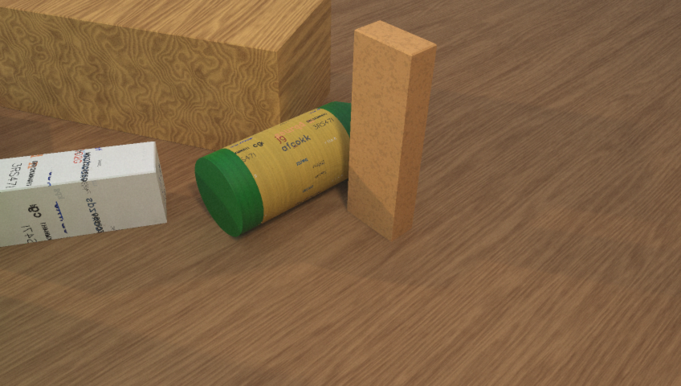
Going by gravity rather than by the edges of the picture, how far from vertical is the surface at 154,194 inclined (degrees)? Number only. 0
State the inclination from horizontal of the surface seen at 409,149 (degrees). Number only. 90
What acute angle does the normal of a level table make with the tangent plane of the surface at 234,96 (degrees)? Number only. 0
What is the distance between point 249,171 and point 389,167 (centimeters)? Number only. 8.1
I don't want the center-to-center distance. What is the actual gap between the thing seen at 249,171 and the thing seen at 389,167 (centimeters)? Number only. 1.1
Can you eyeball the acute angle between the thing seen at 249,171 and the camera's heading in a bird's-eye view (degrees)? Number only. 47
